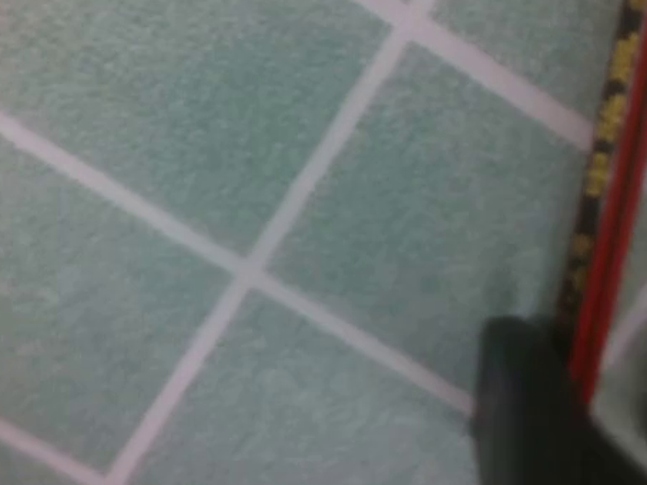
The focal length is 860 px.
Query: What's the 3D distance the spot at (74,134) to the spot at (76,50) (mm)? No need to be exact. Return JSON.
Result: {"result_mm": 11}
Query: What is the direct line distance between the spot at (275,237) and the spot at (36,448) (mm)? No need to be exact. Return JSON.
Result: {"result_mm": 47}
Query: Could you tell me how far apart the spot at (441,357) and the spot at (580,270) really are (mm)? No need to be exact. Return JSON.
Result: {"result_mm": 22}
